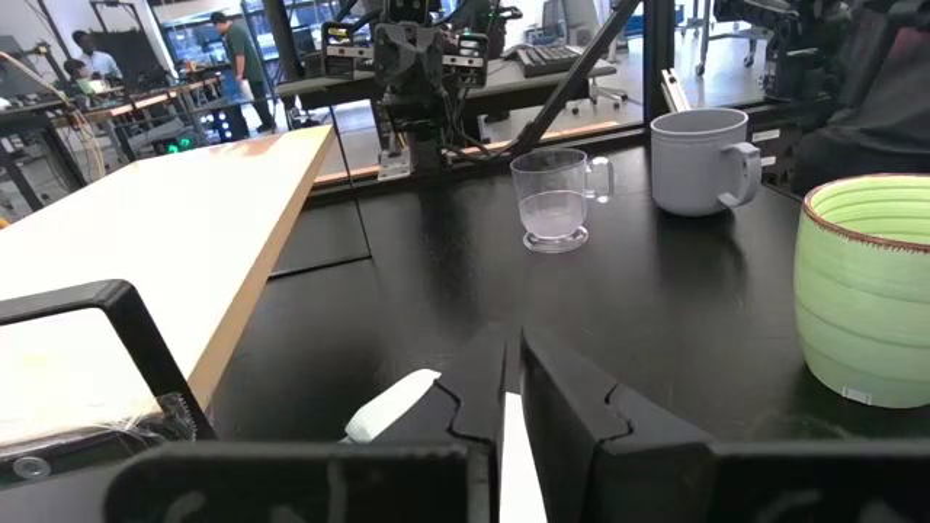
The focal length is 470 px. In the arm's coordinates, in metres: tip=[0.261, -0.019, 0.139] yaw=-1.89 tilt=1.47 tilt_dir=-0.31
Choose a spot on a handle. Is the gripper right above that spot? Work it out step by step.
Handle: at (750, 180)
Where the gripper would land: below the image
Gap right in the image ≈ 0.230 m
Gap up in the image ≈ 0.314 m
Image right, in the arm's axes = (cos(yaw), sin(yaw)) = (cos(-1.89), sin(-1.89)) = (-0.314, -0.949)
Image up, in the arm's axes = (-sin(yaw), cos(yaw)) = (0.949, -0.314)
Move = gap right · image right + gap up · image up = 0.230 · (-0.314, -0.949) + 0.314 · (0.949, -0.314) = (0.226, -0.317) m
New position = tip + move = (0.261, -0.019) + (0.226, -0.317) = (0.487, -0.336) m
Length of the move = √(0.226² + (-0.317)²) = 0.389 m
Lined up (within 0.02 m)? 0.389 ≥ 0.02, so no
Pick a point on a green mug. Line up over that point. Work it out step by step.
Green mug: at (844, 342)
Where the gripper would land: below the image
Gap right in the image ≈ 0.167 m
Gap up in the image ≈ 0.104 m
Image right, in the arm's axes = (cos(yaw), sin(yaw)) = (cos(-1.89), sin(-1.89)) = (-0.314, -0.949)
Image up, in the arm's axes = (-sin(yaw), cos(yaw)) = (0.949, -0.314)
Move = gap right · image right + gap up · image up = 0.167 · (-0.314, -0.949) + 0.104 · (0.949, -0.314) = (0.046, -0.191) m
New position = tip + move = (0.261, -0.019) + (0.046, -0.191) = (0.307, -0.210) m
Length of the move = √(0.046² + (-0.191)²) = 0.196 m
Lined up before moving (within 0.02 m)? 0.196 ≥ 0.02, so no
